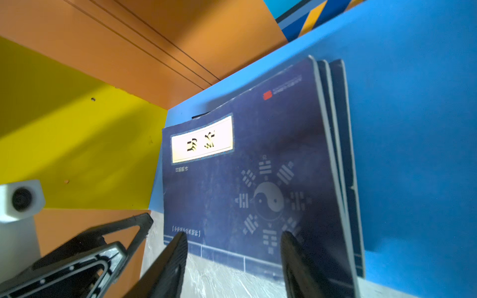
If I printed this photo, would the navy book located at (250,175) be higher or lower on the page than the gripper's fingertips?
higher
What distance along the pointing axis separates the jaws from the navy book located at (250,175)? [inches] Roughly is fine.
2
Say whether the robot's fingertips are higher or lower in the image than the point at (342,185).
lower
